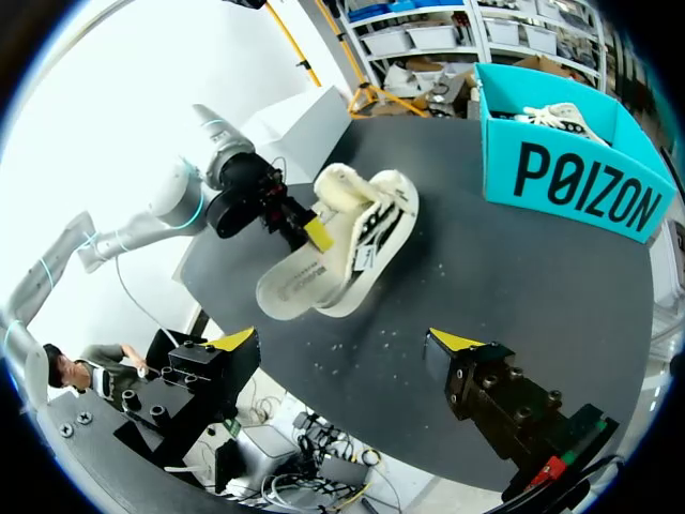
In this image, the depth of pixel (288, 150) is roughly 45 centimetres.
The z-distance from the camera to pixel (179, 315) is 136 centimetres.
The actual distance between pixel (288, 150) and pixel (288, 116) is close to 37 centimetres.
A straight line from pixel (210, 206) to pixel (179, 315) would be 165 centimetres long.
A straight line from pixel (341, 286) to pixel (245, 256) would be 31 centimetres long.
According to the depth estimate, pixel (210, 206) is 25 centimetres from the camera.
